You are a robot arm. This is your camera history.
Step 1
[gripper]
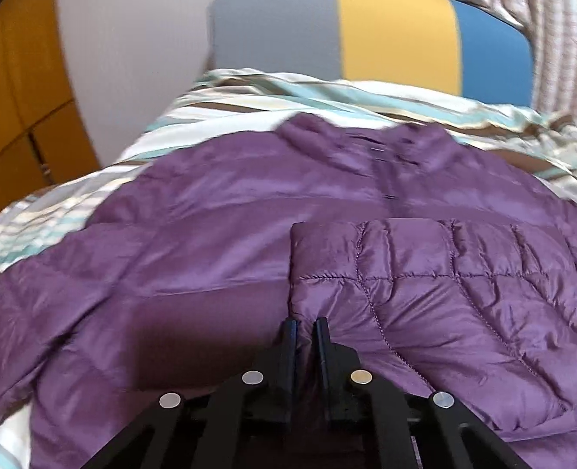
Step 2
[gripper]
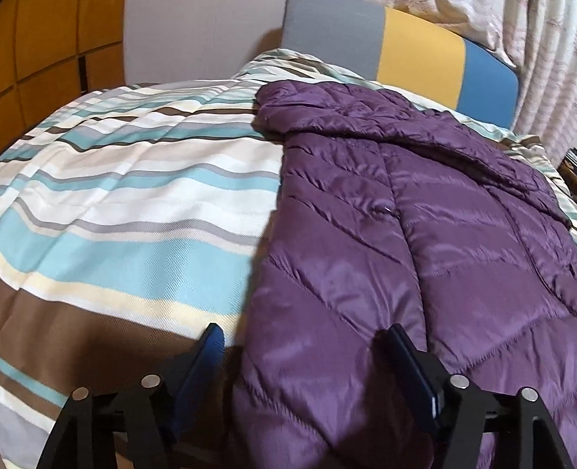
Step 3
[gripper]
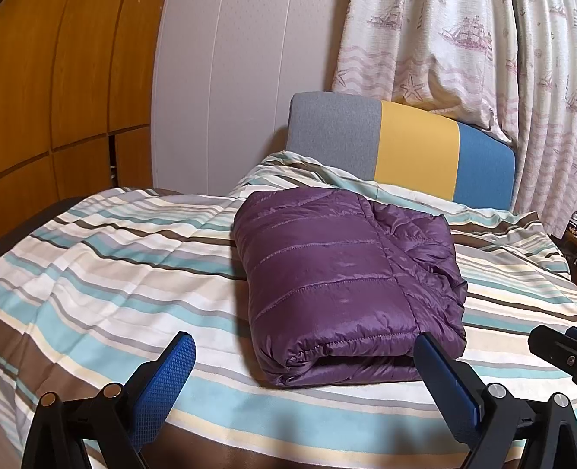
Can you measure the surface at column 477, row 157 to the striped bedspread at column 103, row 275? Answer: That's roughly 55.0 inches.
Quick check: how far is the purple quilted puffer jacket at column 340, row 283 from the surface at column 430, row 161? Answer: Roughly 41.0 inches.
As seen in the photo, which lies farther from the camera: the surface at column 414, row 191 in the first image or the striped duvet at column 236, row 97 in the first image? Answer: The striped duvet at column 236, row 97 in the first image is the farther one.
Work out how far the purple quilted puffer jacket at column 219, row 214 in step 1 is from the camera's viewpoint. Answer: 6.6 inches.
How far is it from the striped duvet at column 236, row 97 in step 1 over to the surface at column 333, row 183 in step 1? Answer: They're about 18.6 inches apart.
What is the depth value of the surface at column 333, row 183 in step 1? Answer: The depth is 7.4 inches.
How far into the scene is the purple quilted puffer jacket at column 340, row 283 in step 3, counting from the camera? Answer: It's roughly 8.6 inches from the lens.
